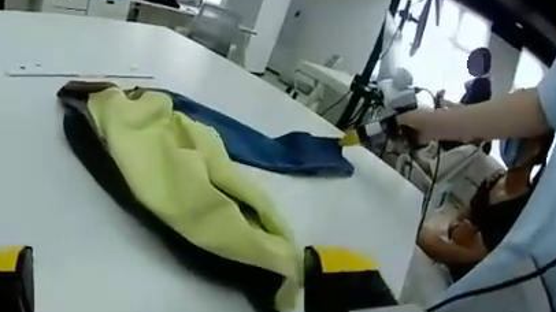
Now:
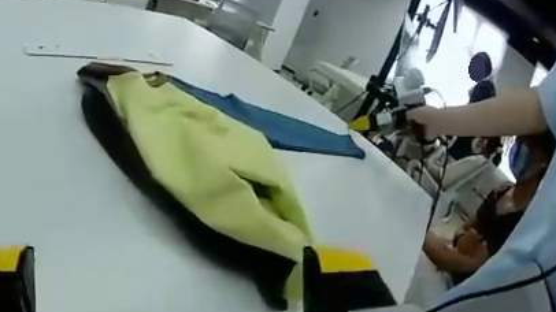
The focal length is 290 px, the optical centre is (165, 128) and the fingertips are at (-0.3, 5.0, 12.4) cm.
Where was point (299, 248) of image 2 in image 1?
[288, 260]
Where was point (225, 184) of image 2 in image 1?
[208, 201]
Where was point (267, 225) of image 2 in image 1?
[253, 240]
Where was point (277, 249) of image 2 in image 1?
[265, 264]
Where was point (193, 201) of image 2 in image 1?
[178, 221]
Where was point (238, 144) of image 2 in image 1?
[221, 158]
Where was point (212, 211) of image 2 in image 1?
[198, 230]
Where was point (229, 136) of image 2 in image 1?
[211, 149]
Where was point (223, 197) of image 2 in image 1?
[208, 215]
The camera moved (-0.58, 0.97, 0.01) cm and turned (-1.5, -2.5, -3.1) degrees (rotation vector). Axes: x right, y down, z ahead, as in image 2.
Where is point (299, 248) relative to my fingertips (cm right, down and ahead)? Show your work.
Same point in image 1: (288, 260)
Lens distortion: too large to triangulate
Depth ≈ 17.9 cm
Right of the camera ≈ 9.6 cm
Down from the camera ≈ 8.6 cm
From the fingertips = (right, down, depth) - fingertips = (9.6, 8.6, 17.9) - (-0.3, 5.0, 12.4) = (9.9, 3.6, 5.5) cm
Between the fingers? no
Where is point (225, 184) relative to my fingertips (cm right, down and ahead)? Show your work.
Same point in image 1: (208, 201)
Lens distortion: too large to triangulate
Depth ≈ 22.4 cm
Right of the camera = (x - centre x) · depth / focal length = (225 - 165) · 22.4 / 290 = 4.6 cm
Down from the camera = (y - centre y) · depth / focal length = (184 - 128) · 22.4 / 290 = 4.3 cm
From the fingertips = (right, down, depth) - fingertips = (4.6, 4.3, 22.4) - (-0.3, 5.0, 12.4) = (4.9, -0.7, 10.0) cm
Between the fingers? no
